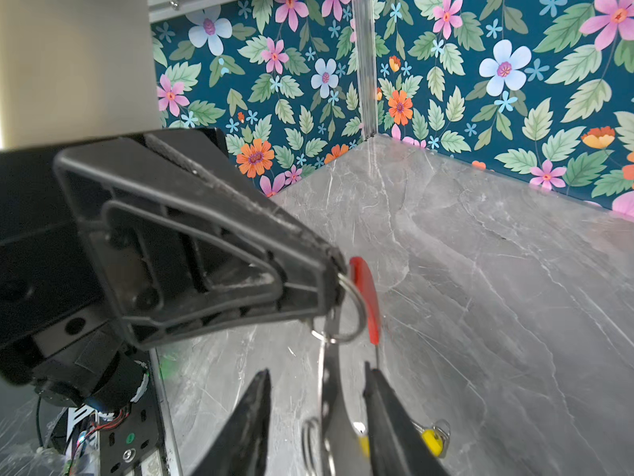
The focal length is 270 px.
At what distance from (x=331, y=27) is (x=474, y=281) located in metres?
0.636

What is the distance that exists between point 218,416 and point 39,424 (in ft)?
0.862

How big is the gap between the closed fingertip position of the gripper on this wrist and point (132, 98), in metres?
0.119

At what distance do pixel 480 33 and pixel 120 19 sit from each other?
2.063ft

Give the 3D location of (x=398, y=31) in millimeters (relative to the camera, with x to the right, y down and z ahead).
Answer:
(195, -464, 626)

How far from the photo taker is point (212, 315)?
0.084 metres

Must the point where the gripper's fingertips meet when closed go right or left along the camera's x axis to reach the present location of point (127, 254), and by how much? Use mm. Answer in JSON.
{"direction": "left", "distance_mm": 57}

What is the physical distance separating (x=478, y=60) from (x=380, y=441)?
0.663m

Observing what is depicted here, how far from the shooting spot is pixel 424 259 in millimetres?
453

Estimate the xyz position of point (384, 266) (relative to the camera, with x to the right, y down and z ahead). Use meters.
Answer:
(0.117, 0.045, 0.459)

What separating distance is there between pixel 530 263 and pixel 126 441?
603 millimetres

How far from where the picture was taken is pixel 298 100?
2.260 feet

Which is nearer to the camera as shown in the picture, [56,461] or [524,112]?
[56,461]

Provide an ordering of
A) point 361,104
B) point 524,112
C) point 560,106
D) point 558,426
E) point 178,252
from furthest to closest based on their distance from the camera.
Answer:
1. point 361,104
2. point 524,112
3. point 560,106
4. point 558,426
5. point 178,252

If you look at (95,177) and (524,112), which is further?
(524,112)

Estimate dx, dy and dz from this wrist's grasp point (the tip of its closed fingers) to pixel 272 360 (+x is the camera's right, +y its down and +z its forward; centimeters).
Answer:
(-6.1, 11.5, 29.0)

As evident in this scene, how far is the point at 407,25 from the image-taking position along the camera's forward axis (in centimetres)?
59.9

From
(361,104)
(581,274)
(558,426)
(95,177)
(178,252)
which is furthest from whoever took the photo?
(361,104)

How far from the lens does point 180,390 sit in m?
0.385

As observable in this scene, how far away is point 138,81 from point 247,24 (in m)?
0.583

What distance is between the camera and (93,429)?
0.359 m

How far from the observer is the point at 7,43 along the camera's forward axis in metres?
0.071

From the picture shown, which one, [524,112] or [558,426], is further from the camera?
[524,112]

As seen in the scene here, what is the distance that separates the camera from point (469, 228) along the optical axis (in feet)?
1.570

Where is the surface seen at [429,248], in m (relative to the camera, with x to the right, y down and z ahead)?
(0.197, 0.016, 0.466)

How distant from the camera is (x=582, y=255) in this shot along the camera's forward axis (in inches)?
15.75

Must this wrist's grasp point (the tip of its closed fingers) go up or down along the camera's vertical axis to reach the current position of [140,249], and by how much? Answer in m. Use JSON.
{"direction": "up", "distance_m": 0.044}
